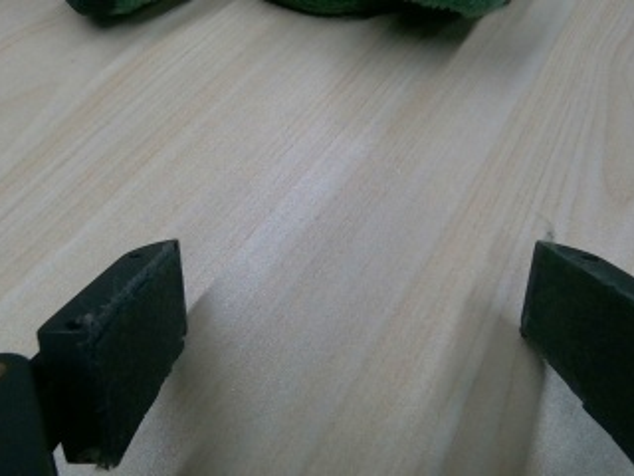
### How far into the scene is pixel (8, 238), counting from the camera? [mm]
Looks like 113 millimeters.

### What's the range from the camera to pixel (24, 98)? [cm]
Somewhere near 13.7 centimeters.

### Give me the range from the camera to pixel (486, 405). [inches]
Looks like 3.7 inches.

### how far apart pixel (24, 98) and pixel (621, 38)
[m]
Around 0.207 meters, point to point.

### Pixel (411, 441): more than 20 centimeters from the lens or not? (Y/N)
N.

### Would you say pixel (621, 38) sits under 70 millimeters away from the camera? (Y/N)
N.

